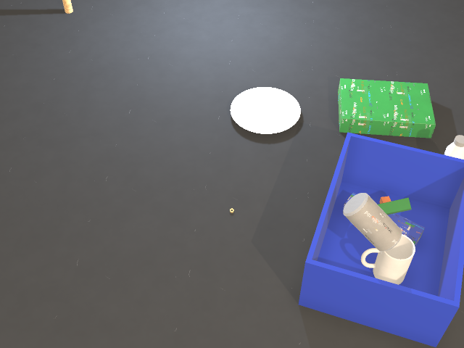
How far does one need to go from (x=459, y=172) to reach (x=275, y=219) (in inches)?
17.77

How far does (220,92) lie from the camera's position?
1775 mm

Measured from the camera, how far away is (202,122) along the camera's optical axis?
1.69 metres

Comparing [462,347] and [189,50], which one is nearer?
[462,347]

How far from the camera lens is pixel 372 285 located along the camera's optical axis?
3.727 ft

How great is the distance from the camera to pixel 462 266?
1.15 m

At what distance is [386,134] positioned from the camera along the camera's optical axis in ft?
5.39

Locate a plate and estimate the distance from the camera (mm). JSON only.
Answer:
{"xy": [265, 110], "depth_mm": 1713}

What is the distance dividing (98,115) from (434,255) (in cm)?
100.9

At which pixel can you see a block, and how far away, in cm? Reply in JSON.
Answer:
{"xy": [396, 206], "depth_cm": 137.7}

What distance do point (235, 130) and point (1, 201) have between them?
0.66 m

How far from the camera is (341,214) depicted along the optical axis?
1.45 m

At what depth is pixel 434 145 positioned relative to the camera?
5.309 ft

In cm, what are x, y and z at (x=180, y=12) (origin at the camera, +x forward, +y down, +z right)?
(207.3, -58.0, -18.4)

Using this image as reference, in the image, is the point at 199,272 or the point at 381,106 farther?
the point at 381,106

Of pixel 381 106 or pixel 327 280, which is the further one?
pixel 381 106

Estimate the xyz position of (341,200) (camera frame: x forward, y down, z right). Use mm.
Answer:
(1482, 68, 280)

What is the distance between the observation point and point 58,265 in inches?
53.38

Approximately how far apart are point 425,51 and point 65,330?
1416mm
